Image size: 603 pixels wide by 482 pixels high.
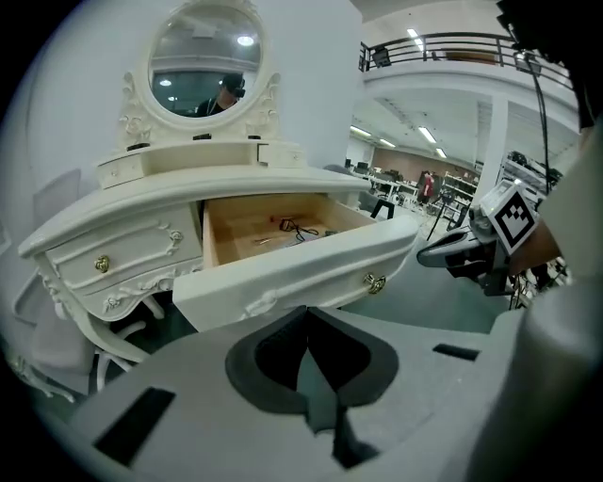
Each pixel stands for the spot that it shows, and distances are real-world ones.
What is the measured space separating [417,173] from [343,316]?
7.70 meters

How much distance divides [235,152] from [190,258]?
38.8 cm

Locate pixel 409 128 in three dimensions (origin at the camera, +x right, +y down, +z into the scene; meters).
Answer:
(3.324, -3.474, 3.183)

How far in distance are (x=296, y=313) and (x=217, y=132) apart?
64.3cm

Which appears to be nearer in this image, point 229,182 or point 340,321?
point 340,321

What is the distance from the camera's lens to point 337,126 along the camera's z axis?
2.291ft

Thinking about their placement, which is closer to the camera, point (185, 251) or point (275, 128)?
point (185, 251)

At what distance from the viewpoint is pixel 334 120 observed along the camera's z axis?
66.6 cm

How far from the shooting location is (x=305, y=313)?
0.10m

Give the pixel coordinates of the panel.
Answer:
(302,274)

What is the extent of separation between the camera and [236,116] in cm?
41.8

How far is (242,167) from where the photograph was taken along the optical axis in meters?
0.40

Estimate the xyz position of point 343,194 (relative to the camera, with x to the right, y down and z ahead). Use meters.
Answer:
(0.118, -0.132, 0.409)

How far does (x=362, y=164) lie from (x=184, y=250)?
7.06m

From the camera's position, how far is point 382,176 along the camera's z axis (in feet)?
17.59

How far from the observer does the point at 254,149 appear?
44.6cm

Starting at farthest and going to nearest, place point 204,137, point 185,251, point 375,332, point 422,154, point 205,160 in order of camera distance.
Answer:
1. point 422,154
2. point 205,160
3. point 204,137
4. point 185,251
5. point 375,332

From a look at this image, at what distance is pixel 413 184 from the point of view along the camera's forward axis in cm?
541.2

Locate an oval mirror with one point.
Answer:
(203, 56)
